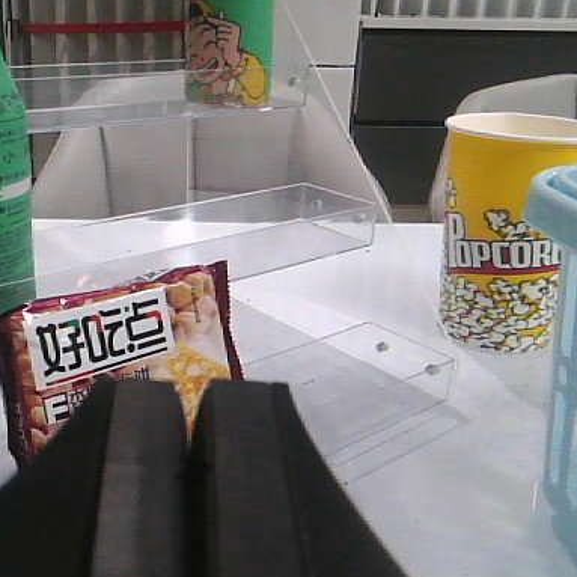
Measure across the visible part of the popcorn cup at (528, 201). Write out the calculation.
Physical size ≈ 19.2 cm
Edge pixels: (523, 351), (531, 114)
Size in the image = √((531 − 523)² + (351 − 114)²) = 237 px
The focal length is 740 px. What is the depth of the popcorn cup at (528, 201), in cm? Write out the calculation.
Depth = focal length × physical size ÷ size in the image = 740 × 19.2 ÷ 237 = 59.9 cm
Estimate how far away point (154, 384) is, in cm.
11.2
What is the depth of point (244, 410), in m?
0.102
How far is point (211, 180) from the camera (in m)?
1.140
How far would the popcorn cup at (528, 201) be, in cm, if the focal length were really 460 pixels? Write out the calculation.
Depth = focal length × physical size ÷ size in the image = 460 × 19.2 ÷ 237 = 37.3 cm
